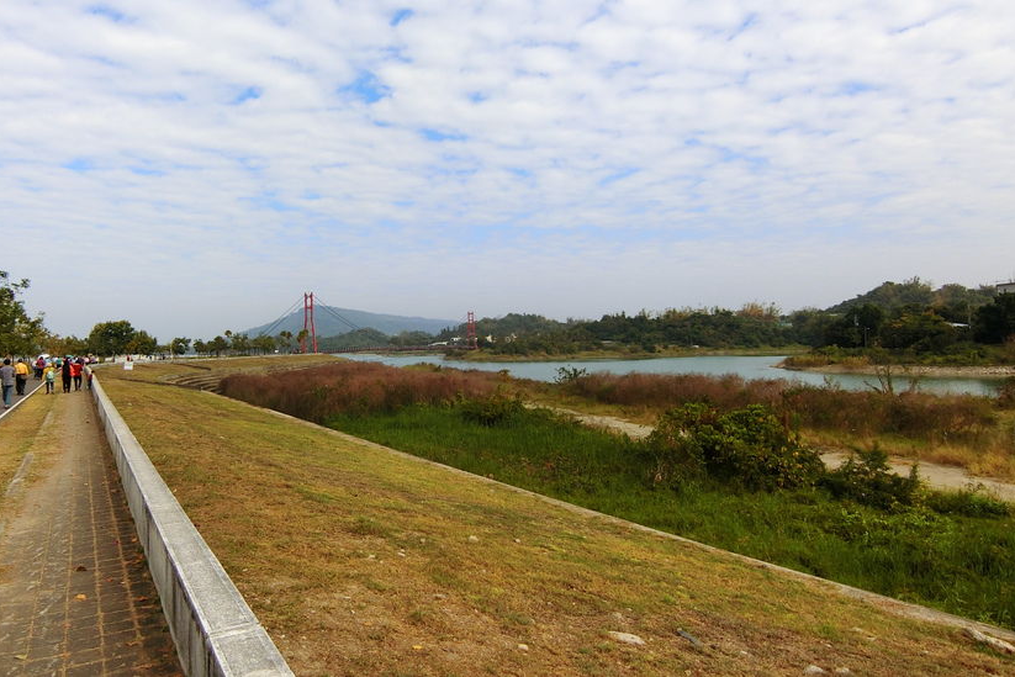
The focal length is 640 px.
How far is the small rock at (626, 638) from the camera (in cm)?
475.0
